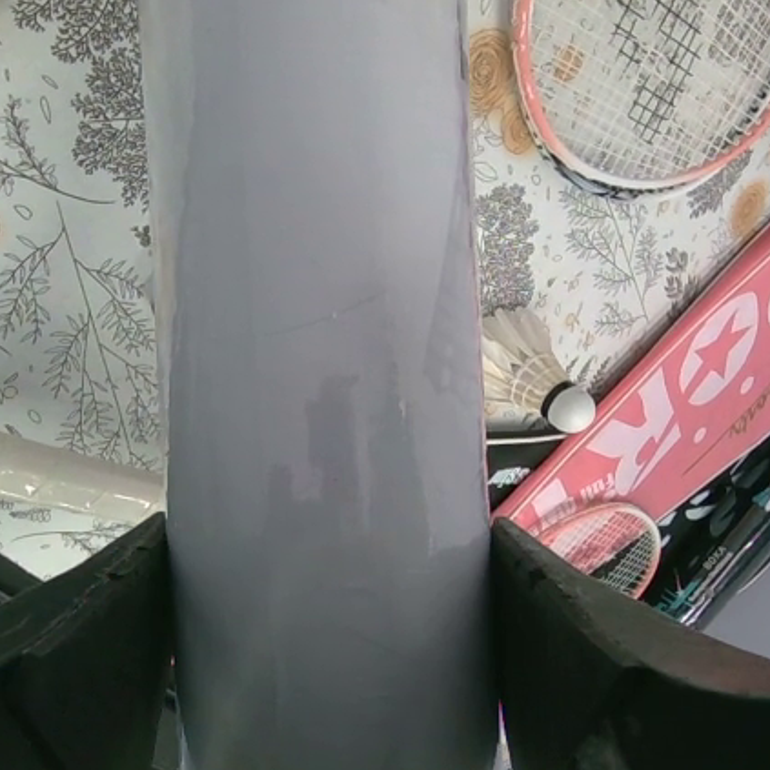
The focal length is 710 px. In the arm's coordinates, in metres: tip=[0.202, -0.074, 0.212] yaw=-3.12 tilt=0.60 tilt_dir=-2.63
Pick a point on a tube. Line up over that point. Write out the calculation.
Tube: at (321, 310)
Going straight down, the gripper lands at: (332, 528)
Gap right in the image ≈ -0.008 m
Gap up in the image ≈ 0.055 m
Image right, in the arm's axes = (cos(yaw), sin(yaw)) = (cos(-3.12), sin(-3.12)) = (-1.000, -0.022)
Image up, in the arm's axes = (-sin(yaw), cos(yaw)) = (0.022, -1.000)
Move = gap right * image right + gap up * image up = -0.008 * (-1.000, -0.022) + 0.055 * (0.022, -1.000) = (0.009, -0.055) m
Target = tip + move = (0.202, -0.074) + (0.009, -0.055) = (0.211, -0.129) m
Distance to move = sqrt(0.009^2 + (-0.055)^2) = 0.056 m
Lined up to begin with (within 0.02 m)? 0.056 >= 0.02, so no
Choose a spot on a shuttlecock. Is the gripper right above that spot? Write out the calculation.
Shuttlecock: at (526, 379)
Going straight down, the gripper lands at: (332, 528)
Gap right in the image ≈ 0.228 m
Gap up in the image ≈ -0.106 m (as if seen from straight overhead; perspective puts the point's pixel above the landing spot)
Image right, in the arm's axes = (cos(yaw), sin(yaw)) = (cos(-3.12), sin(-3.12)) = (-1.000, -0.022)
Image up, in the arm's axes = (-sin(yaw), cos(yaw)) = (0.022, -1.000)
Move = gap right * image right + gap up * image up = 0.228 * (-1.000, -0.022) + (-0.106) * (0.022, -1.000) = (-0.230, 0.101) m
Target = tip + move = (0.202, -0.074) + (-0.230, 0.101) = (-0.028, 0.027) m
Distance to move = sqrt((-0.230)^2 + 0.101^2) = 0.251 m
Lined up (within 0.02 m)? 0.251 >= 0.02, so no
